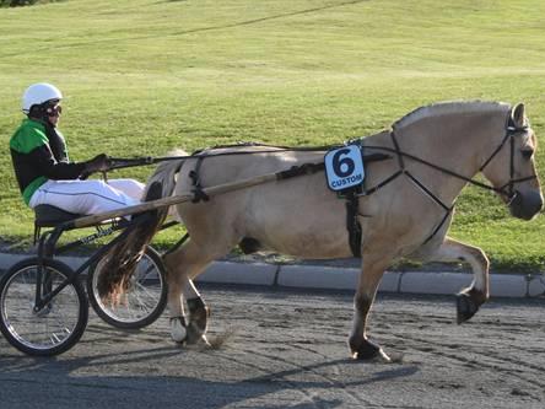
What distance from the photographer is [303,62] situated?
88.5ft

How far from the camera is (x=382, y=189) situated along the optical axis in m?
9.15

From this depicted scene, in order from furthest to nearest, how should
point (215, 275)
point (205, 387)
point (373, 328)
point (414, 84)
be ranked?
1. point (414, 84)
2. point (215, 275)
3. point (373, 328)
4. point (205, 387)

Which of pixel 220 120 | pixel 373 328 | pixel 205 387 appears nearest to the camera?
pixel 205 387

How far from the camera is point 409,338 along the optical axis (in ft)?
32.3

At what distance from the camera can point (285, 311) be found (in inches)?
427

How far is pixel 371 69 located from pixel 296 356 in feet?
55.6

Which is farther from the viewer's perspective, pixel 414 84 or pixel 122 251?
pixel 414 84

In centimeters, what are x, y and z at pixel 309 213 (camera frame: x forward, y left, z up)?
(930, -25, -6)

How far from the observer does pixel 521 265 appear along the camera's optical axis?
38.5ft

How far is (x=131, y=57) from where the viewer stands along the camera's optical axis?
27.7 m

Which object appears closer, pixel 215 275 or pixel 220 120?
pixel 215 275

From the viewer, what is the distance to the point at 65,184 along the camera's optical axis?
9.74m

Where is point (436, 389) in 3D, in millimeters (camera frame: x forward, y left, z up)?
(8375, -1004, -1135)

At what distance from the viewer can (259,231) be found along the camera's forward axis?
31.2ft

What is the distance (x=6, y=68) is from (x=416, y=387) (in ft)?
62.0

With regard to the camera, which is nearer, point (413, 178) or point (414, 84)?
point (413, 178)

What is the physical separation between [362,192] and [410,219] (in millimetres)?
366

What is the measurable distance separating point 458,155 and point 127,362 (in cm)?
261

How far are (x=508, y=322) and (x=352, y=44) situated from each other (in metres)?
20.6

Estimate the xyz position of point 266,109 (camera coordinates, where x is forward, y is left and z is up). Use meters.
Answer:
(18.38, 0.07, 1.26)

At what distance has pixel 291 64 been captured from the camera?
87.1 ft

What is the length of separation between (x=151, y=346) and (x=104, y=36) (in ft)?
76.7
